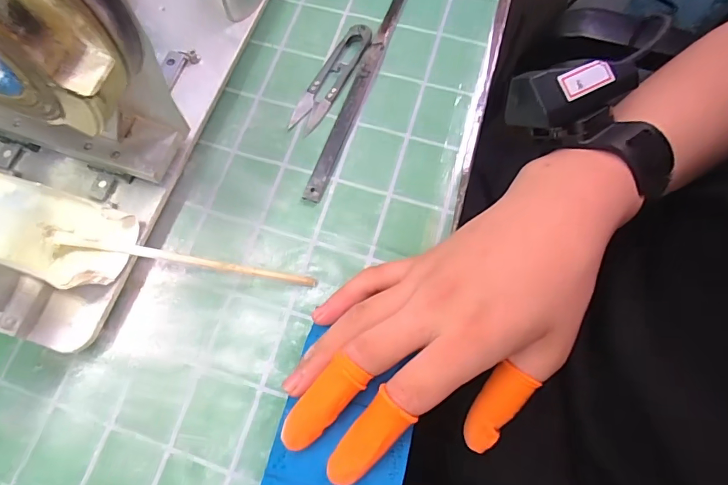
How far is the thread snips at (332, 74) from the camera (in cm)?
32.7
